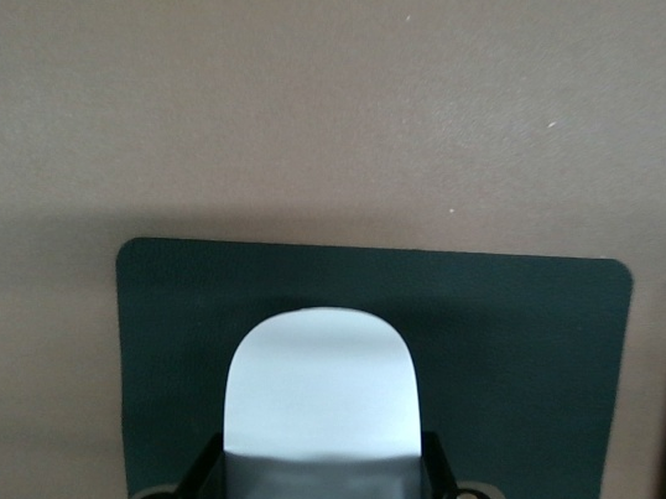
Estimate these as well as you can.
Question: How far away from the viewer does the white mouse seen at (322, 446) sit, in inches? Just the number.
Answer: 5.5

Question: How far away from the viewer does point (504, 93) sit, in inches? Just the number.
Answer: 7.0

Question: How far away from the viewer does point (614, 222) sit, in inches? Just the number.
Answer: 7.2

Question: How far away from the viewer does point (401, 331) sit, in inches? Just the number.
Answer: 7.6

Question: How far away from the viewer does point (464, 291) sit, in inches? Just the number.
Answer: 7.4

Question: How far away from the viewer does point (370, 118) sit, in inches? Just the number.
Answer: 7.2

